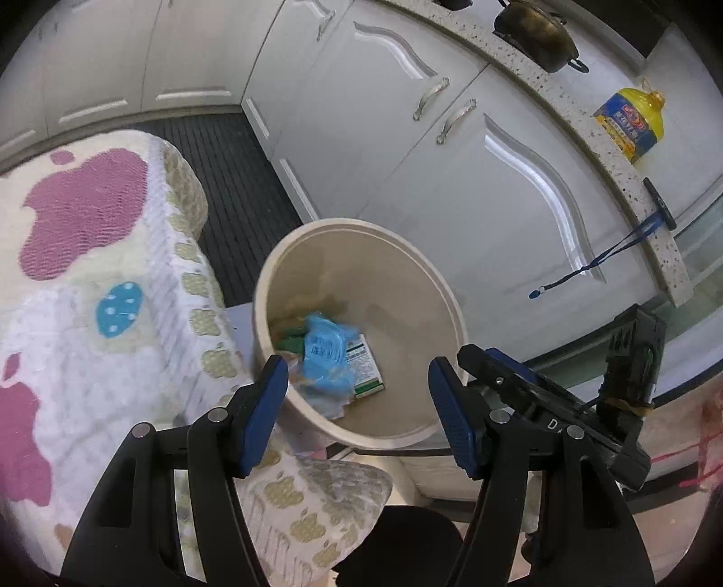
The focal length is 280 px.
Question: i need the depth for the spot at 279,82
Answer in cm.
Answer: 71.0 cm

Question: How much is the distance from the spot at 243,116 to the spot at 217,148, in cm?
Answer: 29.4 cm

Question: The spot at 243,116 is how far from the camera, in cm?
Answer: 100.0 cm

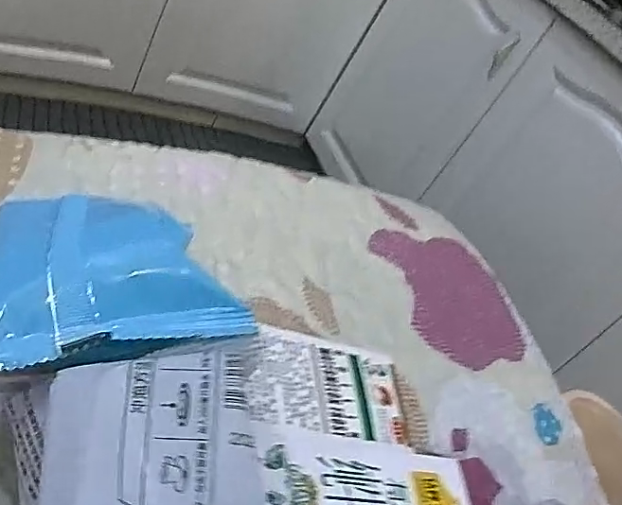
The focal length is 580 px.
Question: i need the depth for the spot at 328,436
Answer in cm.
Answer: 19.9 cm

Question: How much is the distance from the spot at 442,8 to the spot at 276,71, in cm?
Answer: 43.7 cm

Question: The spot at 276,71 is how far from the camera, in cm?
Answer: 138.1 cm

